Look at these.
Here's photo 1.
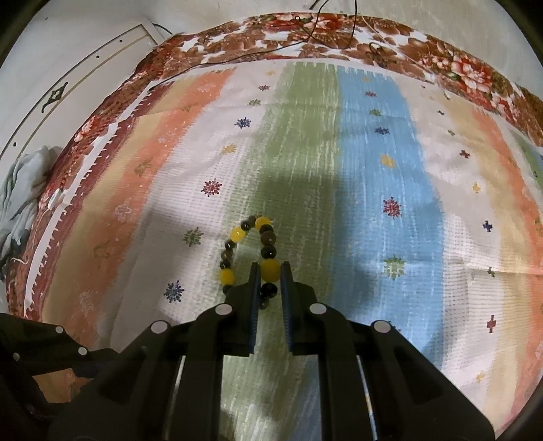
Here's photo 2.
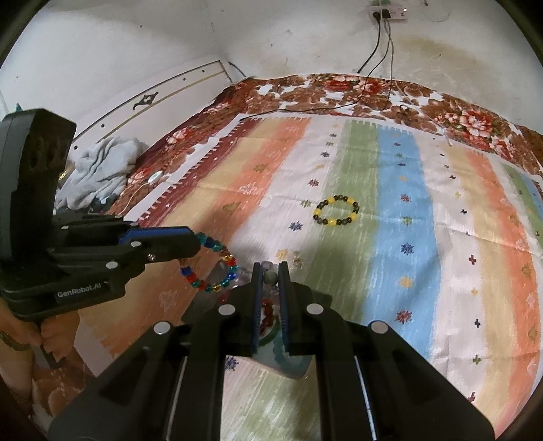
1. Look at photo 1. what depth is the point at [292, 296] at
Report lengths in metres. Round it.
0.09m
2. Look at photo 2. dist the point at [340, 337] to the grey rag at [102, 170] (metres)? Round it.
0.72m
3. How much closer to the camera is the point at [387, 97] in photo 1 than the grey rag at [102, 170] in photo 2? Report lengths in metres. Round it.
0.21m
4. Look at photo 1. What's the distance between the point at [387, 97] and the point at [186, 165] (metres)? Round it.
0.34m
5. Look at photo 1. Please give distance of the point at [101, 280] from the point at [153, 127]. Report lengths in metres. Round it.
0.28m
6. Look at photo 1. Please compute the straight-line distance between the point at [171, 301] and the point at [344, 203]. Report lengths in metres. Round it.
0.19m
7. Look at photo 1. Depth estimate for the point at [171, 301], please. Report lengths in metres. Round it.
0.17m
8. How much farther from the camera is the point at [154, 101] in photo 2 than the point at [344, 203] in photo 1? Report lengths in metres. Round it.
0.55m
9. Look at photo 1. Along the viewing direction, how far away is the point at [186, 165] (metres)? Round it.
0.25m
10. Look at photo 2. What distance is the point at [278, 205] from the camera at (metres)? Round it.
0.39m
